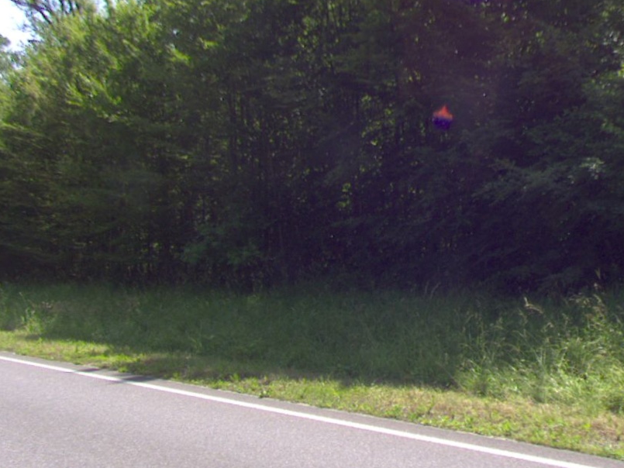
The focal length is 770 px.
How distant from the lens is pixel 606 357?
27.9ft

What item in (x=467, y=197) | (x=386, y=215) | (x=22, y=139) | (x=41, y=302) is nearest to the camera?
(x=467, y=197)

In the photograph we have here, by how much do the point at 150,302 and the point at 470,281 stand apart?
874 centimetres

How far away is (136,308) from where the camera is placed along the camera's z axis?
1925cm

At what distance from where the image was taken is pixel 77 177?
25.9 m

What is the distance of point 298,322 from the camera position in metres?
15.4

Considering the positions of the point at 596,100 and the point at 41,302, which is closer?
the point at 596,100

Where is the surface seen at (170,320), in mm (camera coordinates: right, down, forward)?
(-3128, 1899, 17944)

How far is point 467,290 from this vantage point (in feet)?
50.5

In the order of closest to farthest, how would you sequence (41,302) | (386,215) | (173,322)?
(173,322), (386,215), (41,302)

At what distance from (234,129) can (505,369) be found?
1250cm

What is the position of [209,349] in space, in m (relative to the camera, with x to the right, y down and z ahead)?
(-1.76, 1.97, 13.85)

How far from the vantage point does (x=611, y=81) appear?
11886 mm

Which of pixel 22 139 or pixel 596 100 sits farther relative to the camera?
pixel 22 139

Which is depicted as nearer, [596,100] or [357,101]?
[596,100]

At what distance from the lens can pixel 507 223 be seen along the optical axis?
14.4 meters

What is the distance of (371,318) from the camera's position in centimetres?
1363

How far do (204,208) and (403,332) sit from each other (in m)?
14.0

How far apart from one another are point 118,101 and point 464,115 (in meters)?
13.2

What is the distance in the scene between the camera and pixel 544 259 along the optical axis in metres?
13.0

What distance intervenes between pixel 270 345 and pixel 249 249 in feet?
30.0

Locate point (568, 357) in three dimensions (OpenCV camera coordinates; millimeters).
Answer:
(3248, 1523, 9470)

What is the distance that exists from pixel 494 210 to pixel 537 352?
5098mm
